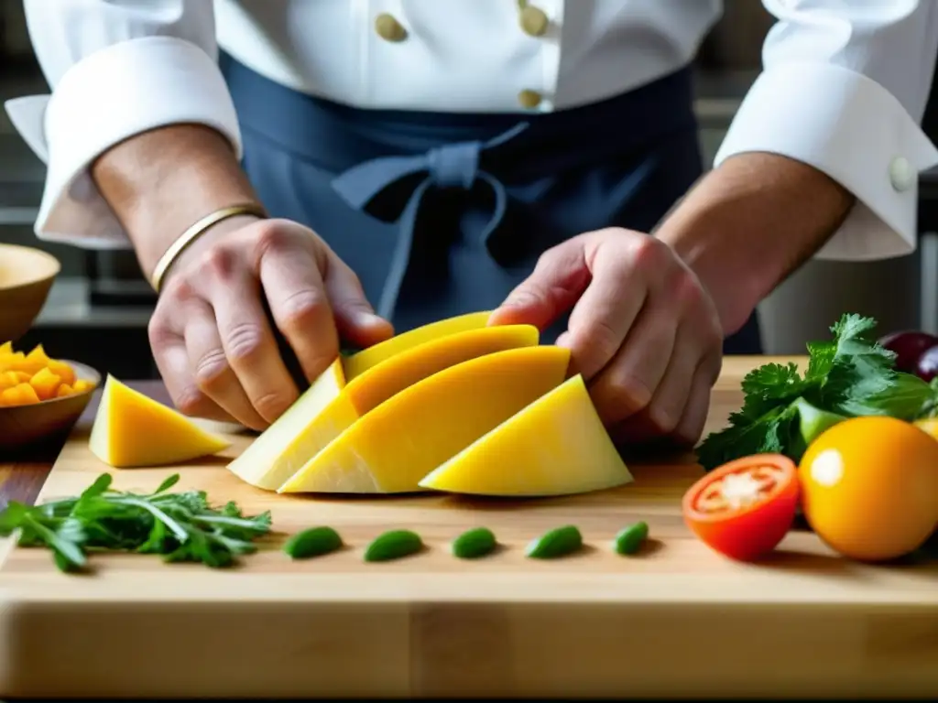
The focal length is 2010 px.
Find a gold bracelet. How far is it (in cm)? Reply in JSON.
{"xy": [196, 234], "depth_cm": 120.9}
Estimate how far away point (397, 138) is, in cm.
137.7
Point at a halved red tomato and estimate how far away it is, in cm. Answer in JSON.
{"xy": [744, 505], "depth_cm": 98.1}
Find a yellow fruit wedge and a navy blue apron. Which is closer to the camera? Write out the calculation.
Yellow fruit wedge: at (365, 392), depth ≈ 111.1 cm
Navy blue apron: at (463, 185), depth ≈ 133.2 cm
Comparison: 111.1 < 133.2
Closer to the camera: yellow fruit wedge
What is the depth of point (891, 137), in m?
1.328
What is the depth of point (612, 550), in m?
0.999
